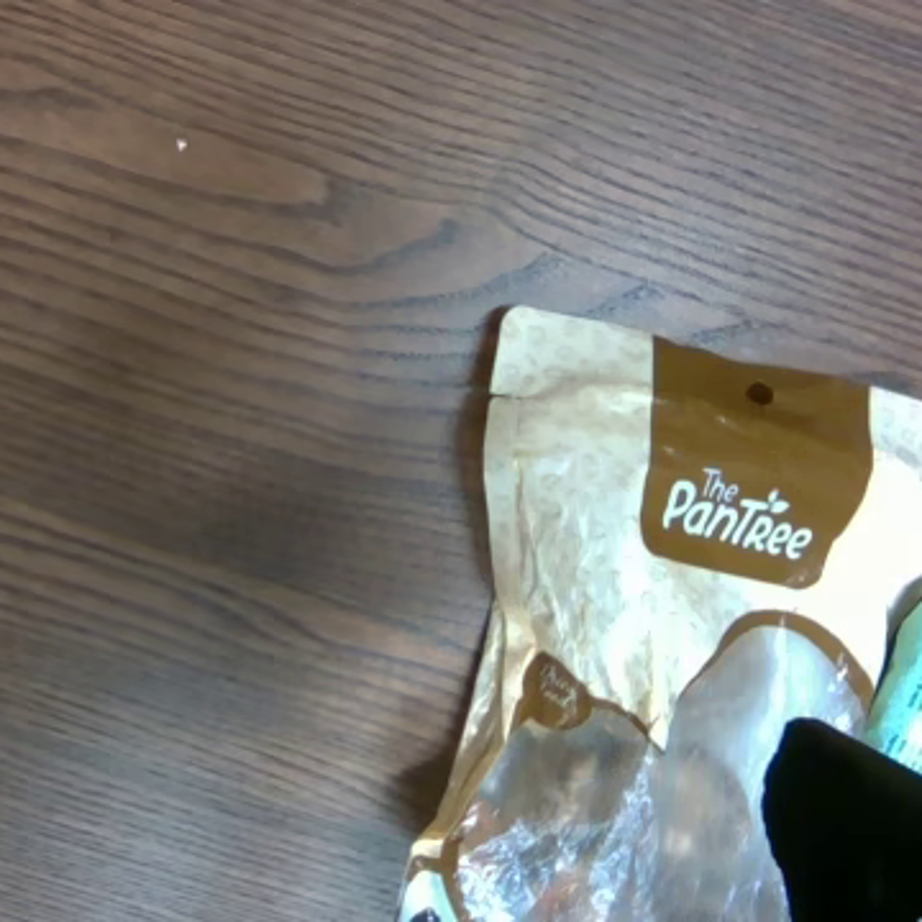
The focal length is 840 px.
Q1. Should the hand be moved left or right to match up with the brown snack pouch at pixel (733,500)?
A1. right

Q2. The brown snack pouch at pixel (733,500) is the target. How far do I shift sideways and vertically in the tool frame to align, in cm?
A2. right 10.3 cm; down 3.7 cm

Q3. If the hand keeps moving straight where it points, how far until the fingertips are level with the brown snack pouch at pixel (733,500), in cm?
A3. 13.0 cm

